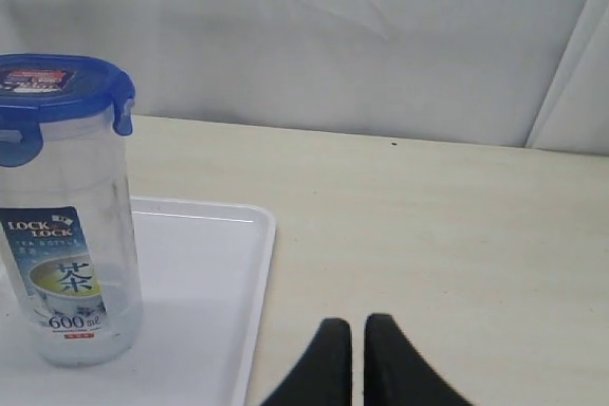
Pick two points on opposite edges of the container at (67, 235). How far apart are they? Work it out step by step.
Actual span: about 18.9 cm
Edge pixels: (63, 56), (73, 364)
Span in the image = sqrt((73 - 63)^2 + (364 - 56)^2) = 308 px
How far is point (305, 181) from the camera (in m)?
0.578
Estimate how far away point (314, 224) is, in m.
0.509
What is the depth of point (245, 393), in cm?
33.4
